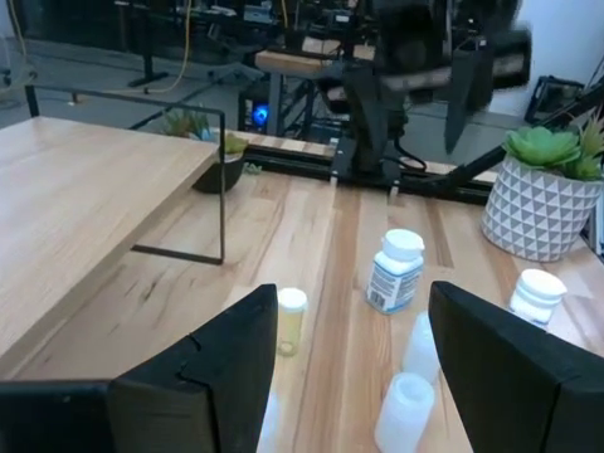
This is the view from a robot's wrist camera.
Q: Next: overall length of the white medicine bottle at (400,257). Report lengths in inches.
A: 3.6 inches.
Q: 3 inches of clearance, enough for the white medicine bottle at (400,257)?
A: Yes.
Q: Looking at this photo, what's the depth of the small yellow bottle at (291,295)? Report lengths in inches.
A: 14.0 inches.
